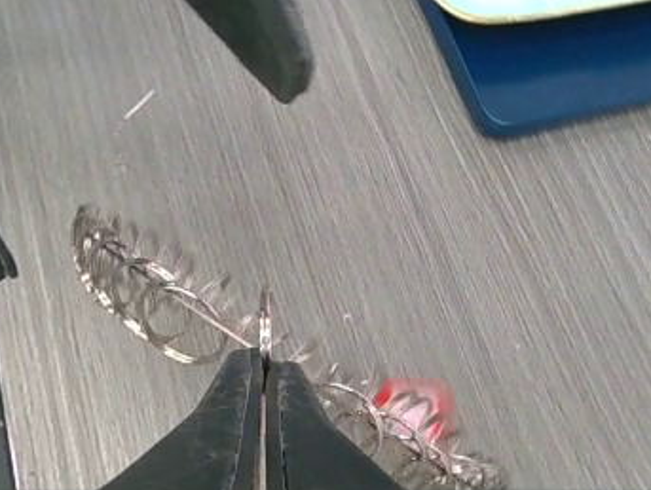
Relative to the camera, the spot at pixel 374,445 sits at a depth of 34.4 cm.
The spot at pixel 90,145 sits 40.4 cm from the camera.
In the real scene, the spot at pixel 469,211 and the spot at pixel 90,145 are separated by 20.8 cm, point to point.
